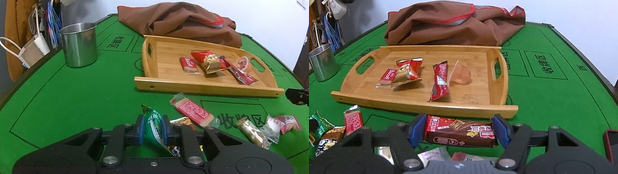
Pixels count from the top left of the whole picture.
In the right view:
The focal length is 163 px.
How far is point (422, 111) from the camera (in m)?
0.265
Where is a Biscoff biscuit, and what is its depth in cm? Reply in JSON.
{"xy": [387, 77], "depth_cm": 34.1}
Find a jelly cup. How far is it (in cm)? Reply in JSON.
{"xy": [460, 75], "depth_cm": 32.0}
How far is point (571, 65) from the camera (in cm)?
41.5
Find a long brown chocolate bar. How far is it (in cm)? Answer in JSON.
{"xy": [459, 132], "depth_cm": 12.4}
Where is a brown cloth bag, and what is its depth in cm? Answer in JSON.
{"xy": [453, 23], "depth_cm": 43.8}
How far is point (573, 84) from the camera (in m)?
0.337
